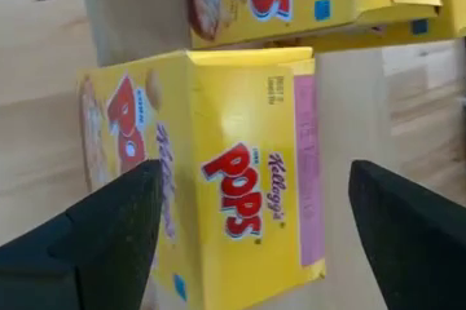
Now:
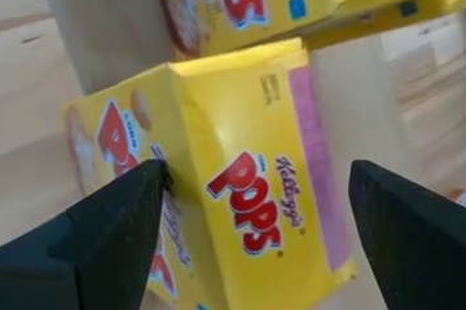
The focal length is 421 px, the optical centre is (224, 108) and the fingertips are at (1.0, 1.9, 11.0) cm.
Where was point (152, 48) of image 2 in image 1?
[170, 26]
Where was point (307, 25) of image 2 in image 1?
[328, 27]
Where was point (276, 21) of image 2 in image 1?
[299, 18]
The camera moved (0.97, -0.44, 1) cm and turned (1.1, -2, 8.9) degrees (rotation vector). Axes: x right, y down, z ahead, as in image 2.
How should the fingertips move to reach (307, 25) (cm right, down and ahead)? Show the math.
In image 1: (328, 27)
Lens distortion: small
Without the rotation = (328, 27) rotated by (-1.1, 2, -8.9) degrees = (330, 18)
Shift in x = 330 − 307 = 23 px
Pixels from centre = 330 − 224 = 106 px
Depth = (focal length × move right − pixels from centre × move ahead) / shift = (421 × 0.97 − 106 × 1) / 23 = (408.37 − 106) / 23 = 302.37 / 23 = 13.1 cm
Right of the camera = (x − centre x) × depth / focal length = (307 − 224) × 13.1 / 421 = 2.6 cm
Down from the camera = (y − centre y) × depth / focal length = (25 − 108) × 13.1 / 421 = -2.6 cm
Offset = (right, down, depth) − fingertips = (2.6, -2.6, 13.1) − (1.0, 1.9, 11.0) = (1.6, -4.5, 2.1) cm
Would the fingertips close on that exact spot? no
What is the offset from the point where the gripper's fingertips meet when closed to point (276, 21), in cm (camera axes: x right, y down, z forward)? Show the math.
In image 1: (299, 18)
Lens distortion: small
Without the rotation = (299, 18) rotated by (-1.1, 2, -8.9) degrees = (300, 14)
Shift in x = 300 − 276 = 24 px
Pixels from centre = 300 − 224 = 76 px
Depth = (focal length × move right − pixels from centre × move ahead) / shift = (421 × 0.97 − 76 × 1) / 24 = (408.37 − 76) / 24 = 332.37 / 24 = 13.8 cm
Right of the camera = (x − centre x) × depth / focal length = (276 − 224) × 13.8 / 421 = 1.7 cm
Down from the camera = (y − centre y) × depth / focal length = (21 − 108) × 13.8 / 421 = -2.9 cm
Offset = (right, down, depth) − fingertips = (1.7, -2.9, 13.8) − (1.0, 1.9, 11.0) = (0.7, -4.8, 2.8) cm
Would the fingertips close on that exact spot? no
